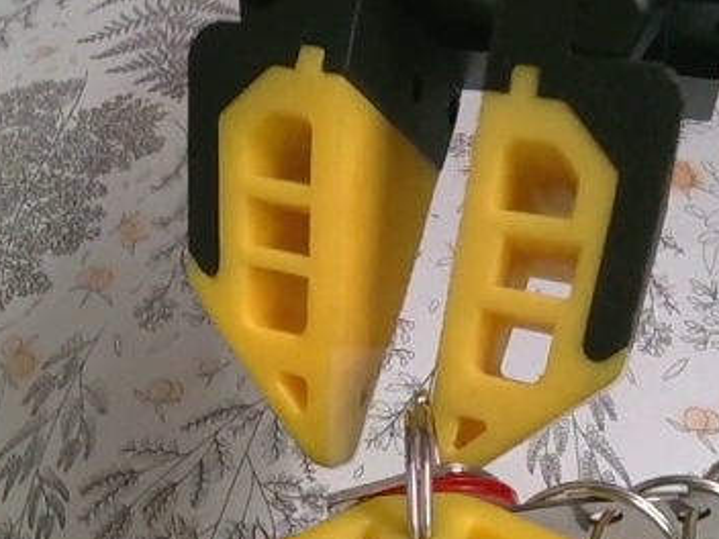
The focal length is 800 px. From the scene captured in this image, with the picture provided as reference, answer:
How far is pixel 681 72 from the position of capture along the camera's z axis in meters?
0.133

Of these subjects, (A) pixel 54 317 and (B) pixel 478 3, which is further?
(A) pixel 54 317

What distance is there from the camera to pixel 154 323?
33.5cm

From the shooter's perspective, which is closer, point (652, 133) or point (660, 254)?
point (652, 133)

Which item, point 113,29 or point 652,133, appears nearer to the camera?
point 652,133

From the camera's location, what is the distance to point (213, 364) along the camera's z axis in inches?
12.59

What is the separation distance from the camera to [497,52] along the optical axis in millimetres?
102

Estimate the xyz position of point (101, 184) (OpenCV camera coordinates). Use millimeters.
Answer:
(-124, -41, 390)

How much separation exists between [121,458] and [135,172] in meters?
0.152

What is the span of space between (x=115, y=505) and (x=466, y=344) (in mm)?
214

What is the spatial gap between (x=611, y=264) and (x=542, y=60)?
0.092 ft

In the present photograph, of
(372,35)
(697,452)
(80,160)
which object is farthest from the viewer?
(80,160)

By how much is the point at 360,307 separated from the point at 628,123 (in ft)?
0.168

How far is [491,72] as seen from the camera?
0.103 meters

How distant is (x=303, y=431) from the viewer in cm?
12.6

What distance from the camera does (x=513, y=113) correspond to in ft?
0.337

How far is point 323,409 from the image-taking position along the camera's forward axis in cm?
12.4

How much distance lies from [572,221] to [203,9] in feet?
1.382

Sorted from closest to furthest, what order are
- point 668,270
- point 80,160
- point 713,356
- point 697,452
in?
point 697,452 → point 713,356 → point 668,270 → point 80,160

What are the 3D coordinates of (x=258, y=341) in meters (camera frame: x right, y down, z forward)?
(-0.015, 0.011, 0.125)

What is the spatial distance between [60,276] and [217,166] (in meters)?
0.259

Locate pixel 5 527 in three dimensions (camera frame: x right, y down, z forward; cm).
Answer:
(-12.2, 8.9, 28.5)

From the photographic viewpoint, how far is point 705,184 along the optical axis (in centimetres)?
35.9
